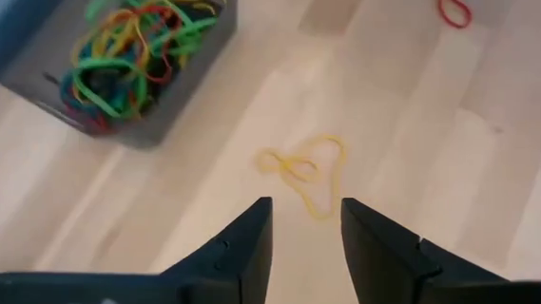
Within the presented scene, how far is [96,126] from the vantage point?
292 millimetres

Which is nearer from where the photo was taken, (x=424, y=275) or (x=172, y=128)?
(x=424, y=275)

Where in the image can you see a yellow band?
[305, 173]

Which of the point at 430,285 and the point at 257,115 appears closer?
the point at 430,285

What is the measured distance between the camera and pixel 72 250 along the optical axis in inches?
10.92

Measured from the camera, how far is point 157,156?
0.298m

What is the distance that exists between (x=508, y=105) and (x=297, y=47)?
0.227m

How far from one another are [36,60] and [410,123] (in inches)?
14.12

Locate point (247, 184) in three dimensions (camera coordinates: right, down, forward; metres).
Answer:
(-0.022, 0.031, 0.294)

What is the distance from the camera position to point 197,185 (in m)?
0.293

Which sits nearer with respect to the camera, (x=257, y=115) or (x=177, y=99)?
(x=177, y=99)

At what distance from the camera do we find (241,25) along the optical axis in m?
0.332

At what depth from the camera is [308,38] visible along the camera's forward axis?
330 mm

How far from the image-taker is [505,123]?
313 mm

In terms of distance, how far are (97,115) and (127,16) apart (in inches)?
4.02

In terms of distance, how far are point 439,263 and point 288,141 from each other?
9.71 inches

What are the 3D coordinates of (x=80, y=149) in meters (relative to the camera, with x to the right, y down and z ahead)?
(-0.186, -0.002, 0.298)

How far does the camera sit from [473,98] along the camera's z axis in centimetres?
31.9
